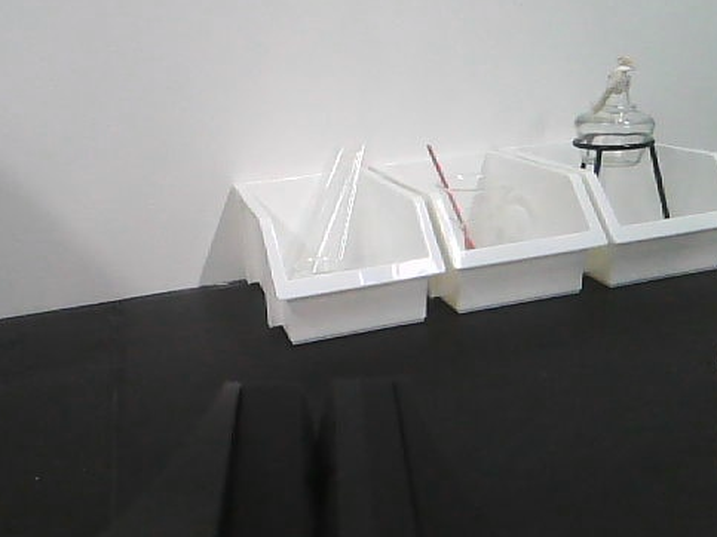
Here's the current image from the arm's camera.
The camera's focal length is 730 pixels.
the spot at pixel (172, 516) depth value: 8.1 centimeters
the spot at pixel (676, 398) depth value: 52.4 centimeters
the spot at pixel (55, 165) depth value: 73.4 centimeters
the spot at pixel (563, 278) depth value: 70.6 centimeters
